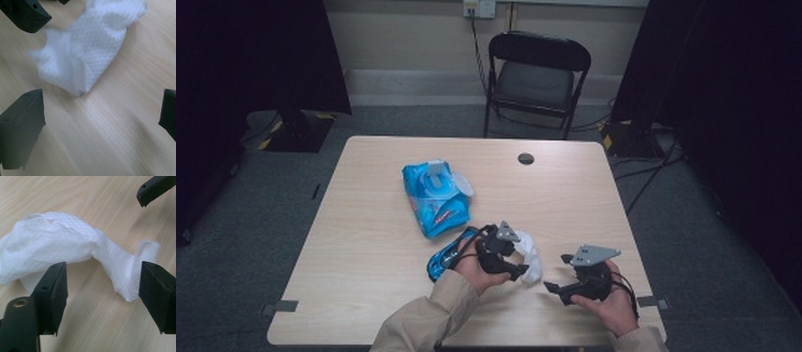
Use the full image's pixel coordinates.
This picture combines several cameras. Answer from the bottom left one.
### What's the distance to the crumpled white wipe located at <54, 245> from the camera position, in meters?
Roughly 0.103 m from the viewpoint.

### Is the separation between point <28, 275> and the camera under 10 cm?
No

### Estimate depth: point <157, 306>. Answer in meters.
Looks like 0.079 m.

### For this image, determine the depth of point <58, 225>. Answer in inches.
It's about 4.2 in away.

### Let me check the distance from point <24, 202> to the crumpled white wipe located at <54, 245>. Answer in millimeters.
About 111 mm apart.

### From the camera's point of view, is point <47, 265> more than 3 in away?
Yes

